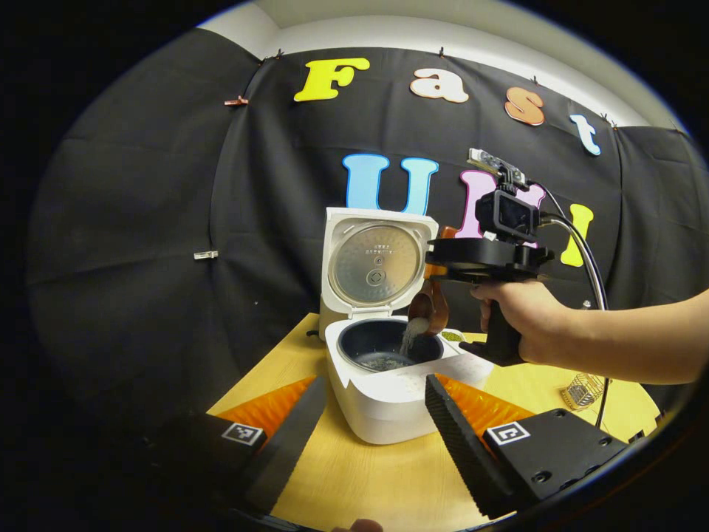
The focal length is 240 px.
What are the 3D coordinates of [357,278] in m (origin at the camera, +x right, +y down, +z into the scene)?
(0.005, 0.029, 0.486)

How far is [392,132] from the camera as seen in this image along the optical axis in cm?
69.7

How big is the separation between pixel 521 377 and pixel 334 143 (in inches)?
40.10

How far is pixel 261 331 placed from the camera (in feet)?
3.049

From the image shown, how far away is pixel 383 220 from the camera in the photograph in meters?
0.438

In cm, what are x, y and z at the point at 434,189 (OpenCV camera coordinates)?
(26.6, -29.6, 72.8)

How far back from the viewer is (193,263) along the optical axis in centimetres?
71.8

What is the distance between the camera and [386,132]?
0.700 meters

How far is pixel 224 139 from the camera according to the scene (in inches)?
27.58

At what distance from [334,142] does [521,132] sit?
728 mm

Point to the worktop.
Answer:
(370, 481)

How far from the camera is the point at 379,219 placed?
43.6 centimetres

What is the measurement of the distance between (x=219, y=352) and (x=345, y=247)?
81.2 centimetres

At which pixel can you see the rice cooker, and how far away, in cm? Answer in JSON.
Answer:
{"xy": [385, 384], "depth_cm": 25.6}

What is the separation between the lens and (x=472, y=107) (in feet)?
2.034

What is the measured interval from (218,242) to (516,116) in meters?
1.305

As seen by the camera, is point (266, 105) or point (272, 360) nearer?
point (272, 360)

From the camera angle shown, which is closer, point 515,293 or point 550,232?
point 515,293

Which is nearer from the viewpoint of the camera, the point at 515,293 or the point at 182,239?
the point at 515,293
